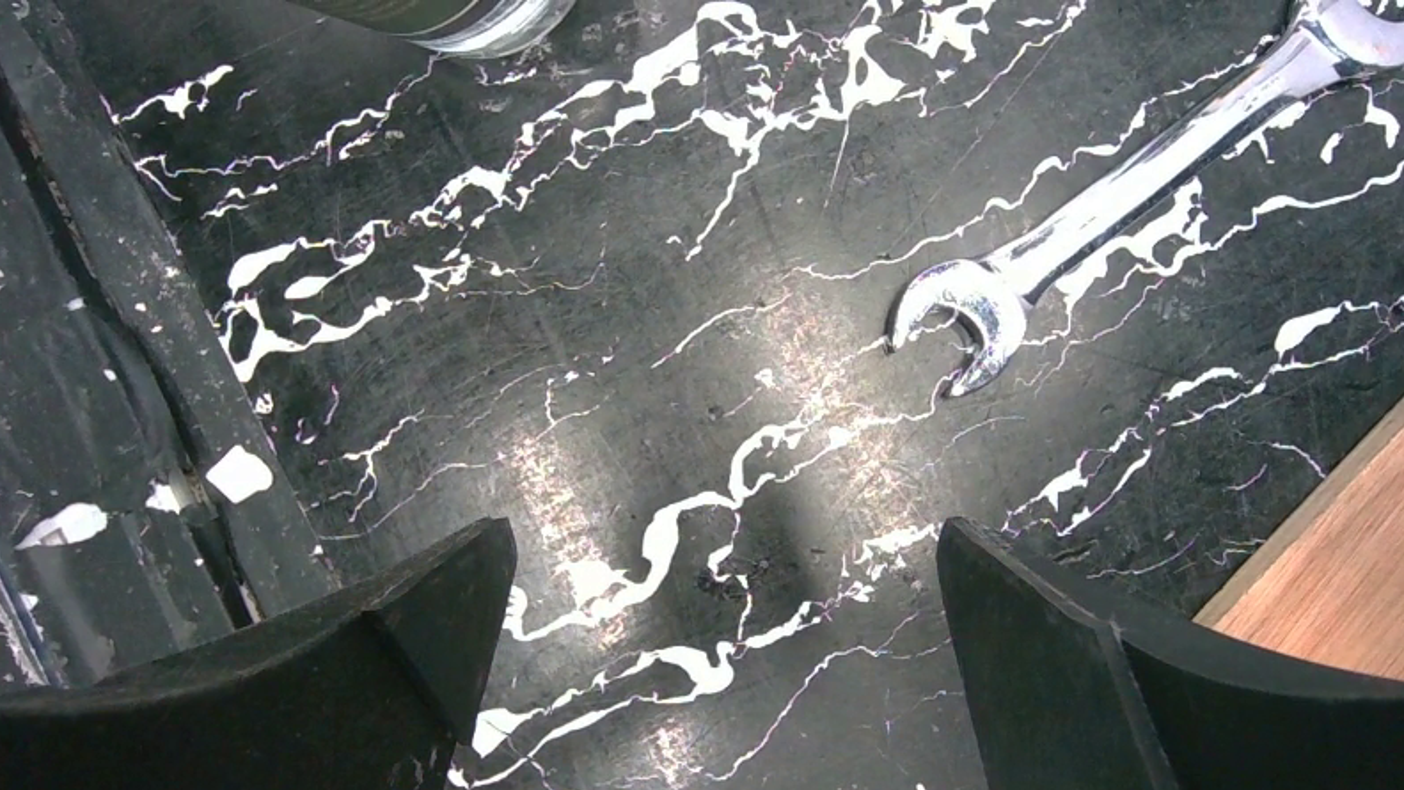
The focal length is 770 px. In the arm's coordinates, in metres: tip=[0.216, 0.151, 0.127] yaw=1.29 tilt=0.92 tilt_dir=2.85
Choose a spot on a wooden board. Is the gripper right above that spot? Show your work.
Wooden board: pixel (1356, 593)
Where the gripper would land: (719, 505)
Offset right in the picture ≈ 0.211 m
Offset up in the picture ≈ -0.031 m
Picture right, in the arm's axes = (cos(yaw), sin(yaw)) = (cos(1.29), sin(1.29)) = (0.277, 0.961)
Picture up, in the arm's axes = (-sin(yaw), cos(yaw)) = (-0.961, 0.277)
Move = offset right * picture right + offset up * picture up = 0.211 * (0.277, 0.961) + (-0.031) * (-0.961, 0.277) = (0.088, 0.194) m
Target = tip + move = (0.216, 0.151) + (0.088, 0.194) = (0.304, 0.345) m
Distance to move = sqrt(0.088^2 + 0.194^2) = 0.213 m
Lined up (within 0.02 m)? 0.213 >= 0.02, so no
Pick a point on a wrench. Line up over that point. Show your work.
Wrench: pixel (1342, 45)
Where the gripper would land: (719, 505)
Offset right in the picture ≈ 0.218 m
Offset up in the picture ≈ 0.159 m
Picture right, in the arm's axes = (cos(yaw), sin(yaw)) = (cos(1.29), sin(1.29)) = (0.277, 0.961)
Picture up, in the arm's axes = (-sin(yaw), cos(yaw)) = (-0.961, 0.277)
Move = offset right * picture right + offset up * picture up = 0.218 * (0.277, 0.961) + 0.159 * (-0.961, 0.277) = (-0.092, 0.254) m
Target = tip + move = (0.216, 0.151) + (-0.092, 0.254) = (0.124, 0.405) m
Distance to move = sqrt((-0.092)^2 + 0.254^2) = 0.270 m
Already lined up (within 0.02 m)? 0.270 >= 0.02, so no
